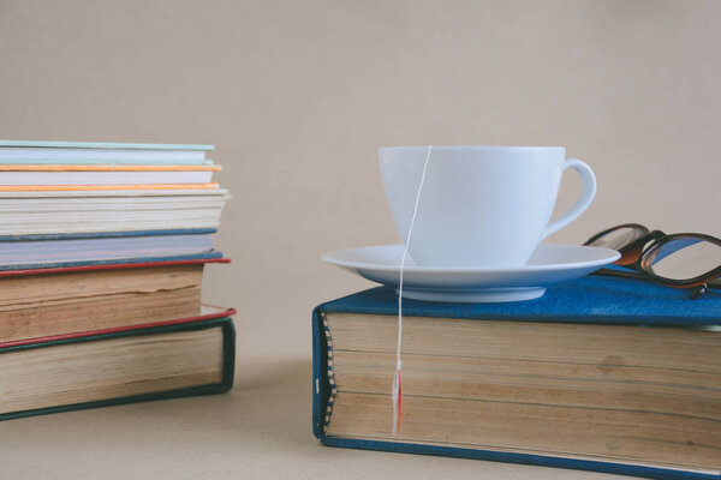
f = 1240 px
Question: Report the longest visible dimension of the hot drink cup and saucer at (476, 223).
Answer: 13.2 centimeters

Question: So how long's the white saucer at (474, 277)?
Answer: 13.7 centimeters

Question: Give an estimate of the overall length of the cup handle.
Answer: 4.5 centimeters

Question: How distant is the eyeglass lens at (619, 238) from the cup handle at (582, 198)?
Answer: 10.5 centimeters

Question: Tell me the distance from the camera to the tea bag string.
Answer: 56.2 centimeters

